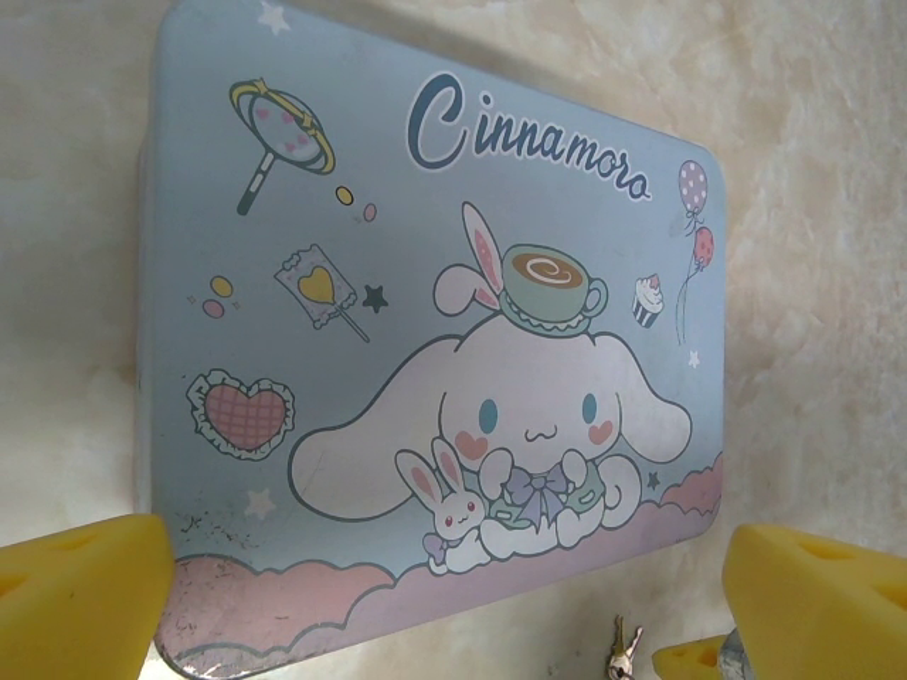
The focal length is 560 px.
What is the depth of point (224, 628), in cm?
10.2
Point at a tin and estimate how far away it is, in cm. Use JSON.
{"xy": [427, 284], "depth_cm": 12.5}
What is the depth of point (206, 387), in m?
0.100
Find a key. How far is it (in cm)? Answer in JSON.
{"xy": [624, 656], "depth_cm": 27.4}
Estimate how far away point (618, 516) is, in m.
0.161
